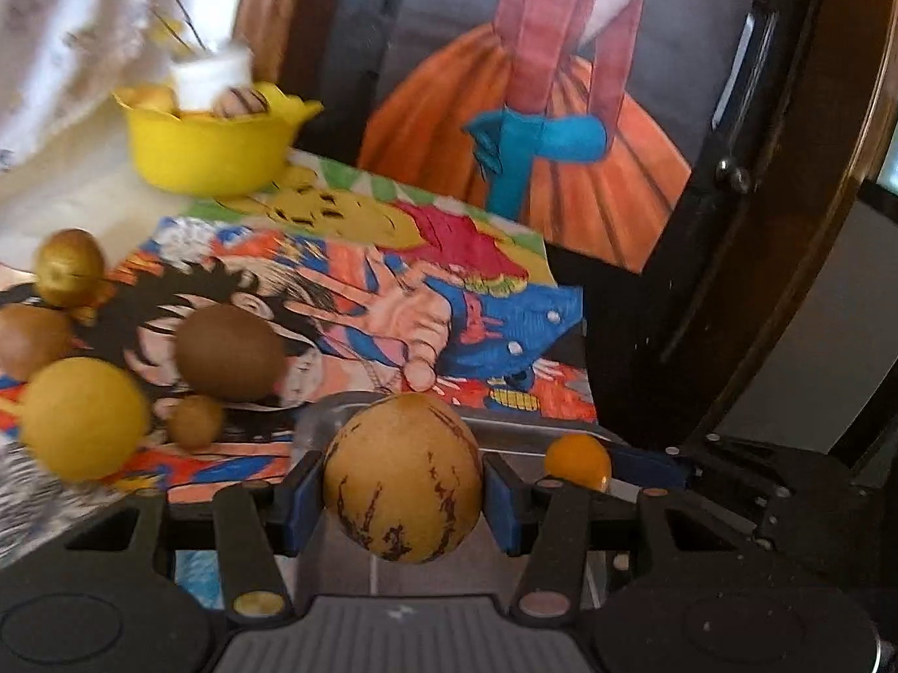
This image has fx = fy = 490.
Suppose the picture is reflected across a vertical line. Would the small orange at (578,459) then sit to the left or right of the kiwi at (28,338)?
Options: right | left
left
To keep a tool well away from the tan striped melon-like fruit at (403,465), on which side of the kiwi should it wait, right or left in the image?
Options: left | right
left
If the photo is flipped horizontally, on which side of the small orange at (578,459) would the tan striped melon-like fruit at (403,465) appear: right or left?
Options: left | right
right
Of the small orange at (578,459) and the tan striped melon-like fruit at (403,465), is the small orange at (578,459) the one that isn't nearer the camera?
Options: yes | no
yes
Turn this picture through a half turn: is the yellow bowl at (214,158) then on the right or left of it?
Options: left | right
right
